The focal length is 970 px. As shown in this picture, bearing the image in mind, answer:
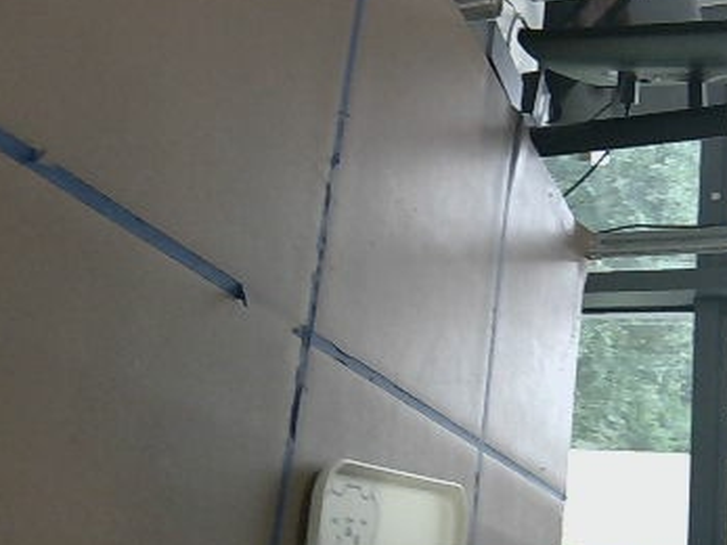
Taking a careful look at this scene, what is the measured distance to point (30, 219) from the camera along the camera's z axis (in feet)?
1.496

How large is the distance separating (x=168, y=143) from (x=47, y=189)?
0.331 feet

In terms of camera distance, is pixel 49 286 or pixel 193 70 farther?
pixel 193 70

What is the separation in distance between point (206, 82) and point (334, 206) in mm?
171

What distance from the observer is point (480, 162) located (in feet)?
3.461

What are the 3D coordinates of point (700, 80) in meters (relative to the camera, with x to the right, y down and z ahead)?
(0.421, -0.239, 1.216)

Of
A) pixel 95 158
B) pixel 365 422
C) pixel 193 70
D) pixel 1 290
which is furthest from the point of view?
pixel 365 422

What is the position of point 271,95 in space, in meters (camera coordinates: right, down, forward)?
(-0.060, -0.116, 0.658)

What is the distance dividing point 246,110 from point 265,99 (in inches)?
1.03

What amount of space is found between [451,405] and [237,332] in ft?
1.268

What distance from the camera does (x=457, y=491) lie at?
92.3 cm

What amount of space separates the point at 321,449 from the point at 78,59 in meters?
0.327

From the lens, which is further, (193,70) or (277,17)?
(277,17)

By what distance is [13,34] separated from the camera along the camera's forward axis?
1.489 ft

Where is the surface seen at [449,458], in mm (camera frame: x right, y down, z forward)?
(84, 181, 941)

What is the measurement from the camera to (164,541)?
1.740ft

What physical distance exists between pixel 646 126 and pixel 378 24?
1.869 feet

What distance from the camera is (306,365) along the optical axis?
2.240 feet

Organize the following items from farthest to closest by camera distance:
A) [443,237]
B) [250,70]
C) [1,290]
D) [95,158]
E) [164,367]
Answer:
[443,237]
[250,70]
[164,367]
[95,158]
[1,290]

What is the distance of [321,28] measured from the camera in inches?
28.50

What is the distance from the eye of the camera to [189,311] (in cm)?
56.3

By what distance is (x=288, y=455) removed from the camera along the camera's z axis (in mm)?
654

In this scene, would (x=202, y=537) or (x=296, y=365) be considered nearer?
(x=202, y=537)
